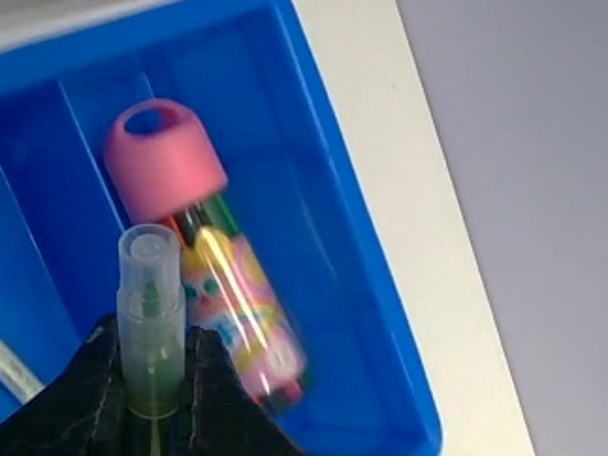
Note to self: check how much farther the spot at column 160, row 114 is from the camera than the spot at column 32, row 85. No need to be exact. -> My estimate is 9 cm.
Say which is nearer to the lens: the spot at column 204, row 434 or the spot at column 166, row 51. -> The closer one is the spot at column 204, row 434.
depth of the spot at column 46, row 215
No need to be exact. -> Approximately 26 cm.
Guess how far the spot at column 524, row 389 is from the lens. No need to be exact. -> That's 52 cm.
How far away from the viewer does the spot at column 202, row 151 sit? No need to be exact. -> I'd estimate 28 cm.
Distance between the spot at column 524, row 389 and the spot at column 202, row 151 please
No need to be exact. -> That's roughly 33 cm.
